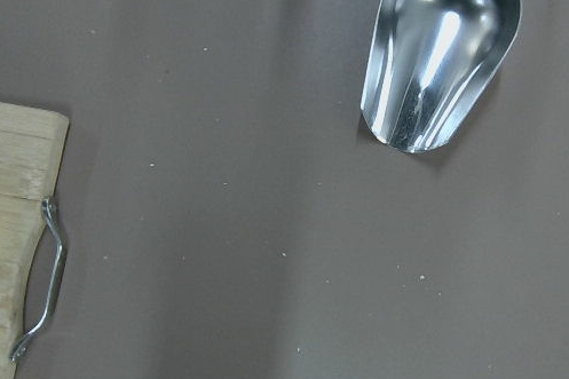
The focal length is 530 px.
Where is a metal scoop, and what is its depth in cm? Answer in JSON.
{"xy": [442, 45], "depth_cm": 38.1}
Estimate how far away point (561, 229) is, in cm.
39.4
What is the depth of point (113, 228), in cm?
38.6
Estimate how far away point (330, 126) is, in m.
0.397
